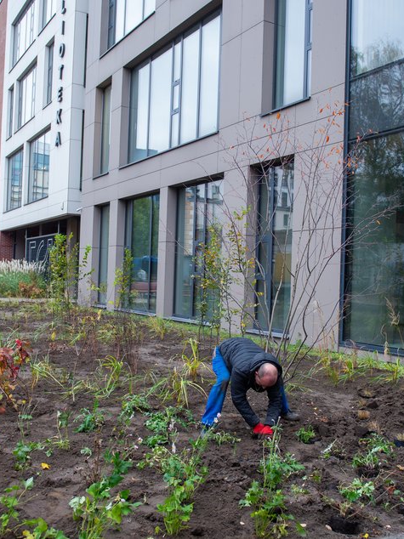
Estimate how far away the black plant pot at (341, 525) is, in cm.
337.9
